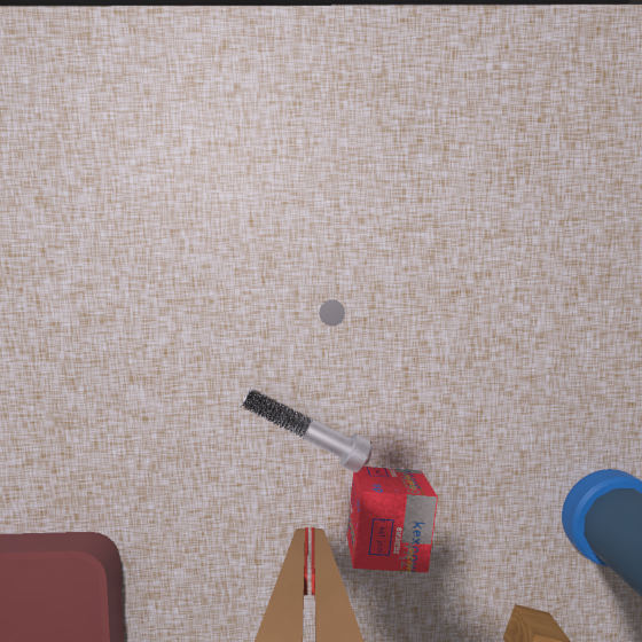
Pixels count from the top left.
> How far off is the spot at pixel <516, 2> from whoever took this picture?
0.789 m.
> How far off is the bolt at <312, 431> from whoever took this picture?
0.381 m.
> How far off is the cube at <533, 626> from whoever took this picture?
0.409 m.
